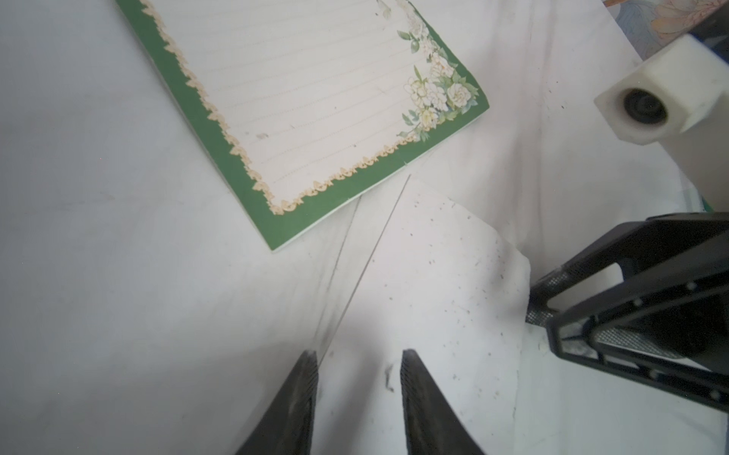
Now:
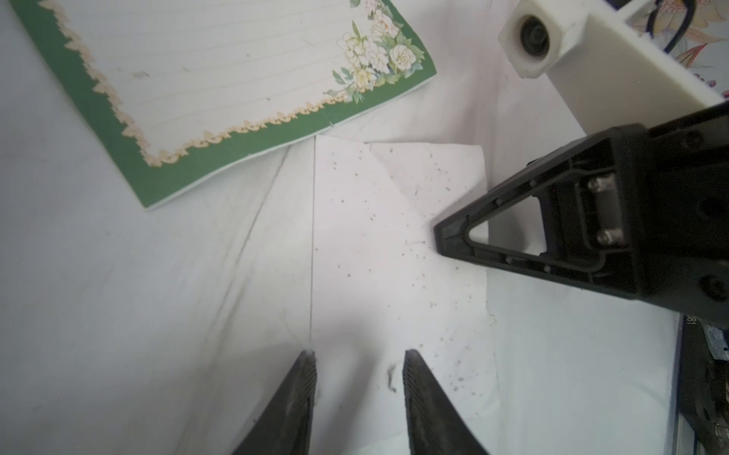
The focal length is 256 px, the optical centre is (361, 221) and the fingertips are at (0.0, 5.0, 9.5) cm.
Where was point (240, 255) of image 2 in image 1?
[330, 283]
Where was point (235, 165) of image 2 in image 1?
[339, 209]
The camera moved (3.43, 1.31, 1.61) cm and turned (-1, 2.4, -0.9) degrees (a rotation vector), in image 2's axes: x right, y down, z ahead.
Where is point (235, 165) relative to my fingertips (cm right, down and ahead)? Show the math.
Same point in image 1: (339, 209)
Lens distortion: small
Without the rotation = (339, 209) rotated by (1, -2.4, 0.9) degrees = (328, 204)
Disparity in x = 328 - 235 = 93 px
Pixels from centre = 328 - 361 = -33 px
Depth = (focal length × move right - pixels from centre × move ahead) / disparity = (256 × 3.43 - (-33) × 1.61) / 93 = (878.08 - (-53.13)) / 93 = 931.21 / 93 = 10.0 cm
Right of the camera = (x - centre x) × depth / focal length = (235 - 361) × 10.0 / 256 = -4.9 cm
Down from the camera = (y - centre y) × depth / focal length = (165 - 221) × 10.0 / 256 = -2.2 cm
From the fingertips = (right, down, depth) - fingertips = (-4.9, -2.2, 10.0) - (0.0, 5.0, 9.5) = (-4.9, -7.2, 0.5) cm
Between the fingers? no
